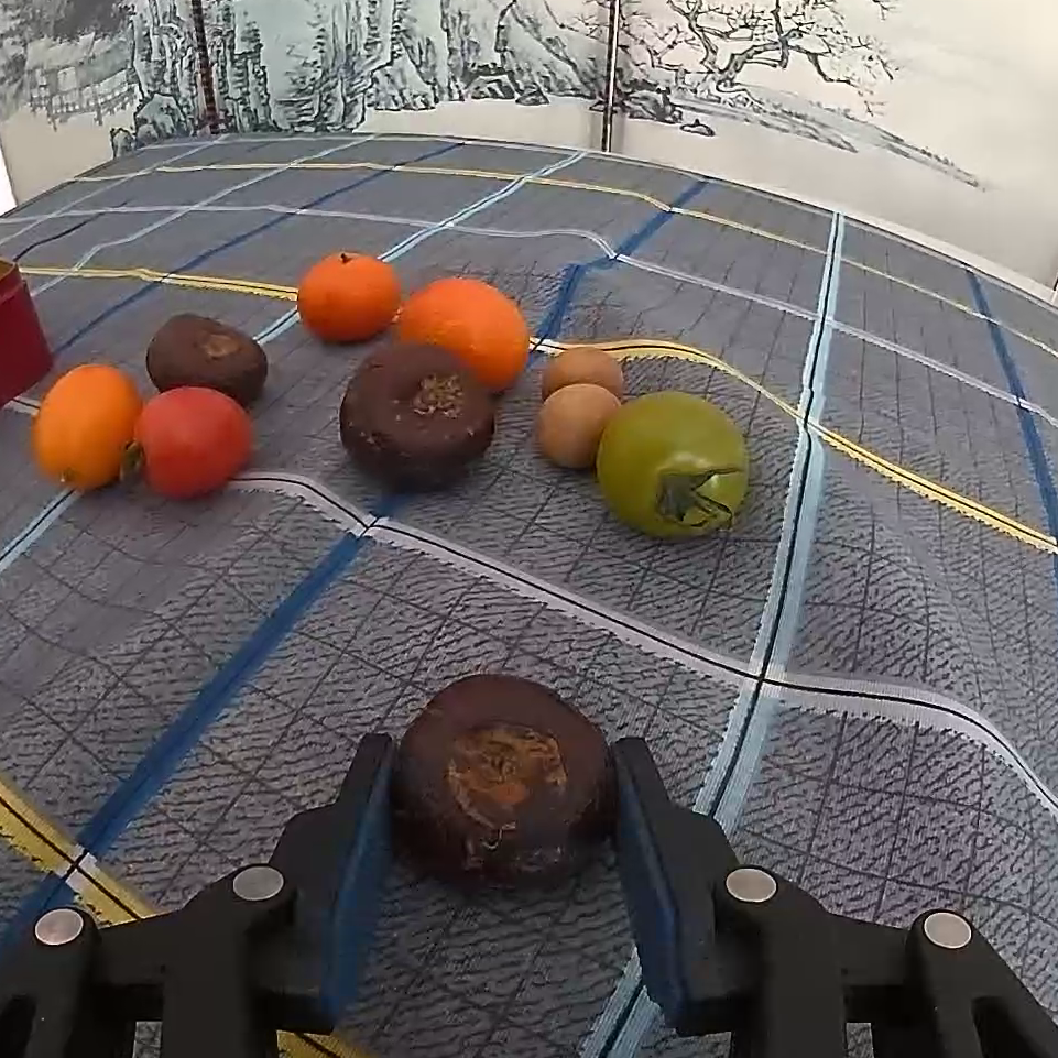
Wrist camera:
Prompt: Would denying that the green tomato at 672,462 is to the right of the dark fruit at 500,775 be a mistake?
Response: yes

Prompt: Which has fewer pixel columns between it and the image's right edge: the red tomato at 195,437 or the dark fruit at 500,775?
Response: the dark fruit

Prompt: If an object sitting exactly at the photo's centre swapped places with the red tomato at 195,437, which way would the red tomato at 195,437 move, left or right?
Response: right

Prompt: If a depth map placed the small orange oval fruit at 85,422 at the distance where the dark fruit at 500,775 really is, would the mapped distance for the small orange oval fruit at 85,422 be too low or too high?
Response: too low

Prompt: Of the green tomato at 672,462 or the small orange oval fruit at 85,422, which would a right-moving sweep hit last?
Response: the green tomato

